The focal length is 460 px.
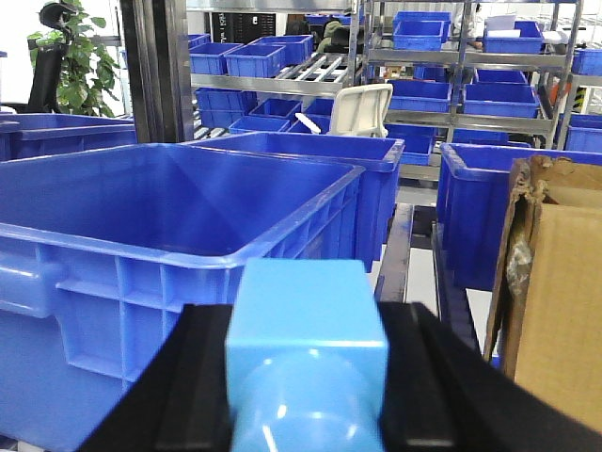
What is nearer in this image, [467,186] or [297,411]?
[297,411]

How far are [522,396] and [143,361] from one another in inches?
9.34

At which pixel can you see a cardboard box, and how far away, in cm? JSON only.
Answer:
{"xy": [555, 283], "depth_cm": 30.4}

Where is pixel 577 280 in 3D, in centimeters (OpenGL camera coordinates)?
(17.9, -4.5, -29.9)

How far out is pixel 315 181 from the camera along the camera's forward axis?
629 mm

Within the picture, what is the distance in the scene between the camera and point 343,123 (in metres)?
2.218

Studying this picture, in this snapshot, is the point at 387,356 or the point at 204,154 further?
the point at 204,154

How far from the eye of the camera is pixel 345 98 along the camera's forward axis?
85.40 inches

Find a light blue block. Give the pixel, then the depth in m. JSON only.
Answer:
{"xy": [306, 368], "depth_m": 0.082}

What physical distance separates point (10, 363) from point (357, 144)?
0.840 meters

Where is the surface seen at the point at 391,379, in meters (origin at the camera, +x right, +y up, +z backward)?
(0.017, -0.031, -0.085)

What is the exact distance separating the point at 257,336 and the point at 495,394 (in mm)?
41

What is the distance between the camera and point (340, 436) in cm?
7.5

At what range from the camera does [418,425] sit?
0.074 m

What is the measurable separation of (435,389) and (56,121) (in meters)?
1.284

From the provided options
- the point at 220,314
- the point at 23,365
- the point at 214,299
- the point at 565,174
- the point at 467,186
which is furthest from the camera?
the point at 467,186

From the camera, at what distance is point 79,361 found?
0.273 m

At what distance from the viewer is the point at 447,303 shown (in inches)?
23.88

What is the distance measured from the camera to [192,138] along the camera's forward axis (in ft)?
3.146
